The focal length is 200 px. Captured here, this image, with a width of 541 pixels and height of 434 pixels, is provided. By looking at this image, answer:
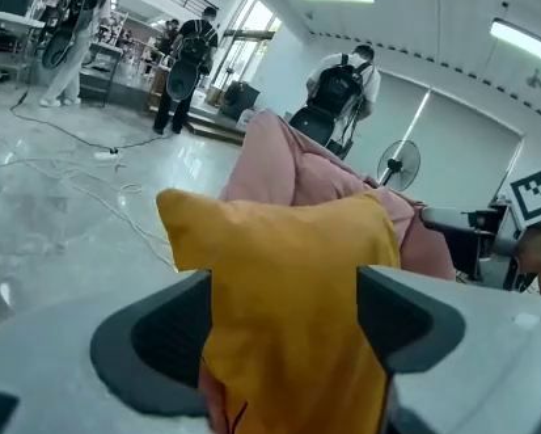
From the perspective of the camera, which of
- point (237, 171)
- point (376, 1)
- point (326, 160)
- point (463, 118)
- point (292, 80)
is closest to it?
point (237, 171)

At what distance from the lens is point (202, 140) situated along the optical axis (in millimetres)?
2741

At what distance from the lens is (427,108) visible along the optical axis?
7.897 ft

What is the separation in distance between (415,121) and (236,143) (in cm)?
328.8

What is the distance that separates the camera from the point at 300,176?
38.3 centimetres

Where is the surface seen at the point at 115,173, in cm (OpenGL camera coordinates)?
(-118.4, 27.3, -129.2)

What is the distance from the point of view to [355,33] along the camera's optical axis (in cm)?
240.7

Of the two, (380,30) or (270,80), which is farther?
(270,80)

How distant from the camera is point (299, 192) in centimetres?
38.5

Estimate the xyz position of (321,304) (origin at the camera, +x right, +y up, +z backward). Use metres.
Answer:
(0.046, -0.083, -0.179)

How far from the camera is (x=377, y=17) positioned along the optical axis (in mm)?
1690

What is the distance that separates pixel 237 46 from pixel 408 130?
18.062ft

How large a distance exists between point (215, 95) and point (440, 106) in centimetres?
517.1

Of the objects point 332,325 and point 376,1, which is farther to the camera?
point 376,1

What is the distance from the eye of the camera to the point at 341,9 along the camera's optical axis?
1920 millimetres

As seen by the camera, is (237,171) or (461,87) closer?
(237,171)

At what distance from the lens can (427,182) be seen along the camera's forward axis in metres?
2.716

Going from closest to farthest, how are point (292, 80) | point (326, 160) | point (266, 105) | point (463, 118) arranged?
point (326, 160) → point (463, 118) → point (292, 80) → point (266, 105)

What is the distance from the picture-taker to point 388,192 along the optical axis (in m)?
0.464

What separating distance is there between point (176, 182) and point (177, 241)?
165.7 cm

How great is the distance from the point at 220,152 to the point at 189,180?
3.777ft

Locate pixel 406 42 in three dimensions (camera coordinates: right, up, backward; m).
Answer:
(2.141, 2.635, -1.886)

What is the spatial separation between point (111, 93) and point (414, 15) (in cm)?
430.3
